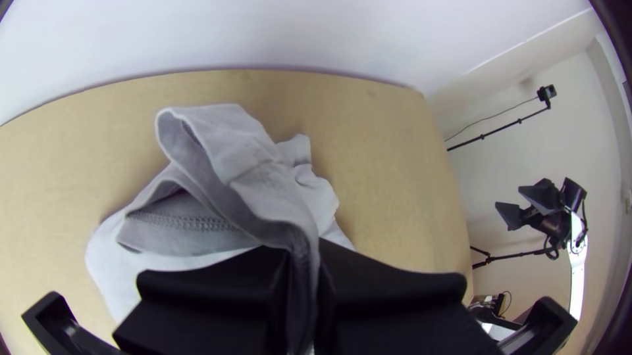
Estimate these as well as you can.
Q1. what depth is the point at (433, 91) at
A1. Looking through the camera, the point at (433, 91) is about 75.3 centimetres away.

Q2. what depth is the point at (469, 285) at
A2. Looking through the camera, the point at (469, 285) is about 55.8 centimetres away.

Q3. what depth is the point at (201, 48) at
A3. Looking through the camera, the point at (201, 48) is about 26.4 centimetres away.

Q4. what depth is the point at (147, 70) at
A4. Looking through the camera, the point at (147, 70) is about 24.8 centimetres away.

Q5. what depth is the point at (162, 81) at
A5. Looking through the camera, the point at (162, 81) is about 26.3 centimetres away.

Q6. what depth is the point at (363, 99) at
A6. Looking through the camera, the point at (363, 99) is about 46.3 centimetres away.

